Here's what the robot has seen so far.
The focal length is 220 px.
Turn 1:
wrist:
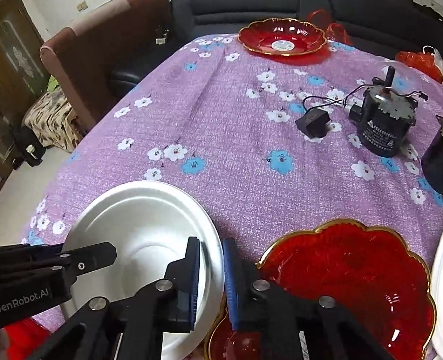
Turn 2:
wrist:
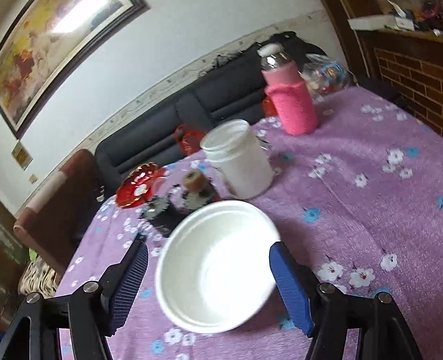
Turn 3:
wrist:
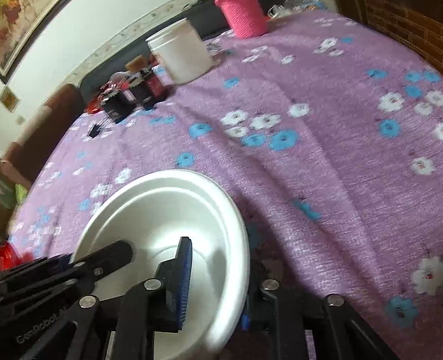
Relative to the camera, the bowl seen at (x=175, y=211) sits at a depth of 144 millimetres.
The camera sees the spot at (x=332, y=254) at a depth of 108 millimetres.
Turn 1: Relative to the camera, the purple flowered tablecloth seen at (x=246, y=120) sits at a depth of 234 millimetres.
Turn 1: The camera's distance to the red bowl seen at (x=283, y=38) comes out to 343 millimetres.
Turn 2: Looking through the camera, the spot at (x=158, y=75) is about 1415 millimetres away.
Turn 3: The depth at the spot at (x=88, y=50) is 1299 millimetres.
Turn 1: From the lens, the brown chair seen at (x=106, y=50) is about 924 millimetres away.
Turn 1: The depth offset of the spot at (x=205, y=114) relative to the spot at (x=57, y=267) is 170 millimetres.
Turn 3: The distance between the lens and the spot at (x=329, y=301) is 65 millimetres.
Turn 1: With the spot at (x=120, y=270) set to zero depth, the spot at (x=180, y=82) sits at 150 millimetres.
